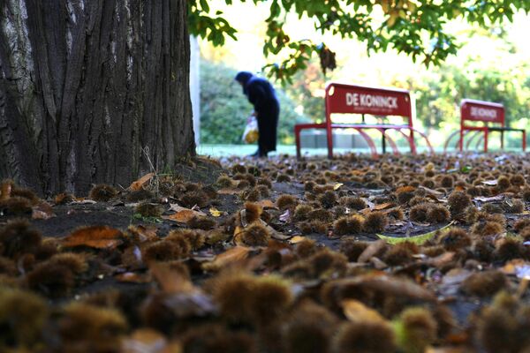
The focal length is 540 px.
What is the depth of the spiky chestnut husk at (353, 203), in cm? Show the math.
Opposite edges: (339, 200), (367, 205)
Actual size ≈ 17.0 cm
Size in pixels = √((367 - 339)² + (205 - 200)²) = 28 px
Depth = focal length · actual size / size in pixels = 540 · 17.0 / 28 = 327.9 cm
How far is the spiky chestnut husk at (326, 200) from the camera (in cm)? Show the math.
Opposite edges: (318, 199), (336, 199)
Actual size ≈ 11.8 cm
Size in pixels = 336 - 318 = 18 px
Depth = focal length · actual size / size in pixels = 540 · 11.8 / 18 = 354.0 cm
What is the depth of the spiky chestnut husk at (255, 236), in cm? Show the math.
Opposite edges: (240, 236), (270, 236)
Actual size ≈ 12.8 cm
Size in pixels = 270 - 240 = 30 px
Depth = focal length · actual size / size in pixels = 540 · 12.8 / 30 = 230.4 cm
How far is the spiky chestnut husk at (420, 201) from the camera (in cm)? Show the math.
Opposite edges: (408, 203), (429, 198)
Actual size ≈ 13.8 cm
Size in pixels = √((429 - 408)² + (203 - 198)²) = 22 px
Depth = focal length · actual size / size in pixels = 540 · 13.8 / 22 = 338.7 cm
